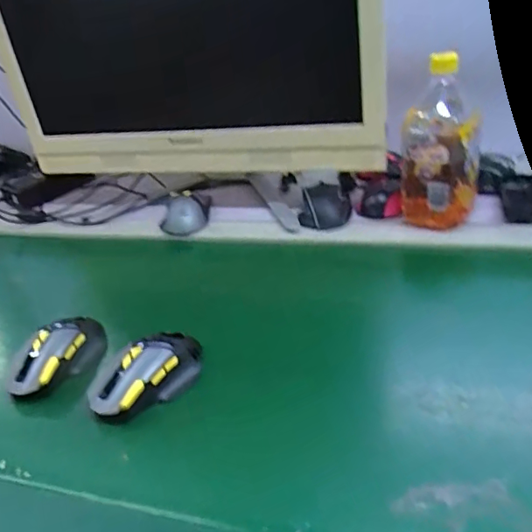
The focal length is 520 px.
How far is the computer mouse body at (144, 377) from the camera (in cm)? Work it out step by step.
Opposite edges: (87, 400), (202, 348)
Real size ≈ 11.9 cm
Size in pixels = √((202 - 87)² + (400 - 348)²) = 126 px
Distance from the camera = focal length · real size / size in pixels = 520 · 11.9 / 126 = 49.1 cm
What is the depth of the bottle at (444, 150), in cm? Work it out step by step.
Opposite edges: (440, 52), (440, 229)
Real size ≈ 21.9 cm
Size in pixels = 229 - 52 = 177 px
Distance from the camera = focal length · real size / size in pixels = 520 · 21.9 / 177 = 64.3 cm
